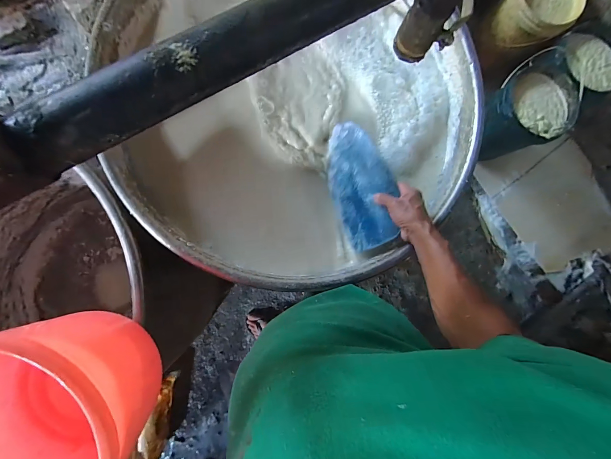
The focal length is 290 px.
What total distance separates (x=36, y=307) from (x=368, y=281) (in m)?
1.498

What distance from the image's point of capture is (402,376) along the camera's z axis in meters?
0.250

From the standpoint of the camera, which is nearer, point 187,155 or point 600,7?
point 187,155

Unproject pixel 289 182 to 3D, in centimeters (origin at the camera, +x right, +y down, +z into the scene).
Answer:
(-3.8, -11.1, 68.5)

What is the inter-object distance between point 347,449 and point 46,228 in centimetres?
156.7

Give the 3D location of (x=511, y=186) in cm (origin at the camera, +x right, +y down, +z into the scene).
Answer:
(113.5, -23.5, 157.9)

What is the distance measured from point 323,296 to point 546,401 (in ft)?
1.212

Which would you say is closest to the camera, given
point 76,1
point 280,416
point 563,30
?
point 280,416

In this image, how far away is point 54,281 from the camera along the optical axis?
50.17 inches

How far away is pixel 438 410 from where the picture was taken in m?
0.203

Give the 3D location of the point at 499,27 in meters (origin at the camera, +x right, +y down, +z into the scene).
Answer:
(0.964, -1.002, 1.426)

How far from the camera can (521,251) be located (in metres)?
1.570

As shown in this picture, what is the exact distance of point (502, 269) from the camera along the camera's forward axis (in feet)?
5.025

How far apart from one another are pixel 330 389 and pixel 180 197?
53.3 centimetres

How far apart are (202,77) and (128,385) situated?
1.270 feet

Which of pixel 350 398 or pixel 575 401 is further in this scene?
pixel 350 398

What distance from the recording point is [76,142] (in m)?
0.210

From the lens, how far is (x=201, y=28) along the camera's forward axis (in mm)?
222

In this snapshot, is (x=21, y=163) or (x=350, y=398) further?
(x=350, y=398)

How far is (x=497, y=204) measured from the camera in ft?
5.093

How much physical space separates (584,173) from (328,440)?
200.4 cm

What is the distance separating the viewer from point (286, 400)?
0.976 ft

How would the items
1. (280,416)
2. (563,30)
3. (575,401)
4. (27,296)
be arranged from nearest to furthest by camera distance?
(575,401)
(280,416)
(27,296)
(563,30)
